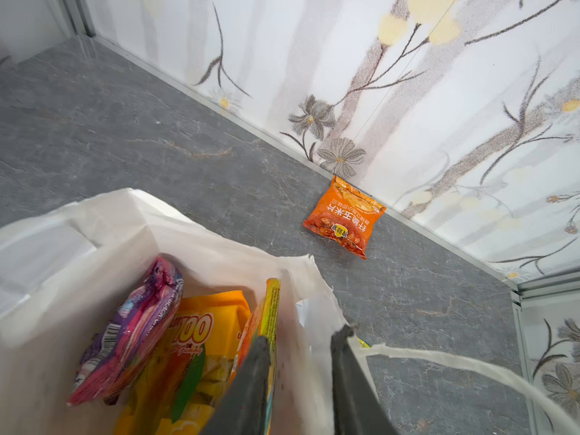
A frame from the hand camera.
Using depth, how far is pixel column 286, row 152 from the yellow packet at column 205, row 335, in centimetres?
40.1 cm.
I'd like to know how much farther pixel column 286, row 152 is than the yellow packet at column 205, row 335 from where the camera is. (in centimetres)
29.1 cm.
Between pixel column 162, row 57 and pixel column 75, row 251, how far is it, in centimetres?
51.6 cm.
In the actual world, pixel column 78, row 56 is how far from pixel column 419, row 231, in centimetres?
78.9 cm.
What's the distance to pixel column 419, row 231 from the camera position, in centimetres?
58.6 cm.
Depth of pixel column 189, row 77 from the viewer, in centimetres?
53.3 cm.
